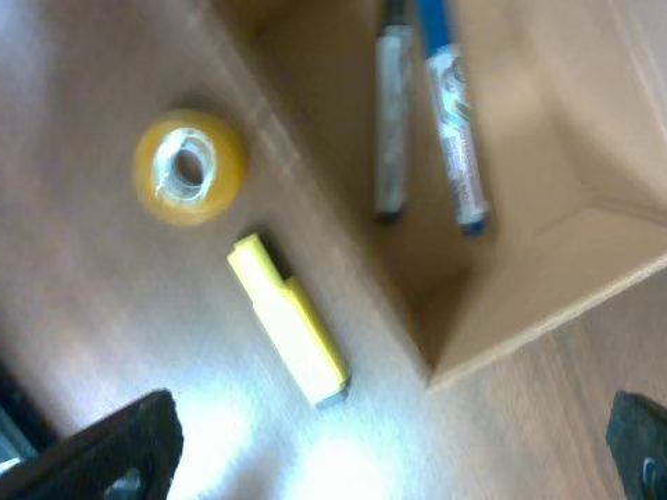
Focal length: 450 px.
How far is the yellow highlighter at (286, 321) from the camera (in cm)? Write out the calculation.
Actual size ~ 3.0 cm
Opposite edges: (268, 332), (312, 308)
Apparent size = sqrt((312 - 268)**2 + (332 - 308)**2) = 50 px
Depth = focal length * actual size / apparent size = 450 * 3.0 / 50 = 27.0 cm
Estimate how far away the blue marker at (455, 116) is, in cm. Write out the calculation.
Actual size ~ 2.0 cm
Opposite edges: (435, 120), (469, 114)
Apparent size = sqrt((469 - 435)**2 + (120 - 114)**2) = 35 px
Depth = focal length * actual size / apparent size = 450 * 2.0 / 35 = 25.7 cm
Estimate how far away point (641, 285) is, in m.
0.290
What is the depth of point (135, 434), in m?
0.078
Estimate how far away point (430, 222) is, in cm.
27.3
